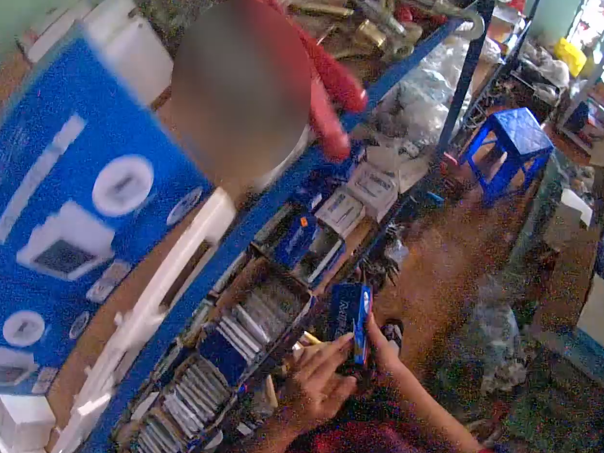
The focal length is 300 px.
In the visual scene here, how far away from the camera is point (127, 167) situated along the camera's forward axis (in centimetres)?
16.5

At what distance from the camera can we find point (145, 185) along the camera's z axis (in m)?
0.182

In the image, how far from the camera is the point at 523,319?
2.620ft

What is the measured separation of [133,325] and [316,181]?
60.5 centimetres

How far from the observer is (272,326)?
65.7 centimetres

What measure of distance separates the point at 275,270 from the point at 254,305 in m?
0.098

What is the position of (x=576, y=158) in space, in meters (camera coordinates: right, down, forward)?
(1.741, -0.494, 1.268)

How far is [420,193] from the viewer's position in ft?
4.526

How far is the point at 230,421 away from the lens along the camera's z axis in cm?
58.5

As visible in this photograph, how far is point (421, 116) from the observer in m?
0.743

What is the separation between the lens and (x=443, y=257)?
1313mm

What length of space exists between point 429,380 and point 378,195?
2.912ft

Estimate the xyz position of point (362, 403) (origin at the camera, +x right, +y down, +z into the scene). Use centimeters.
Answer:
(8.7, 26.2, 38.0)

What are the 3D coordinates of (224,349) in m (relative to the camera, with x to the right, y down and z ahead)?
(-0.187, 0.285, 0.642)

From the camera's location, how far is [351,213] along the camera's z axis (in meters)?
0.728
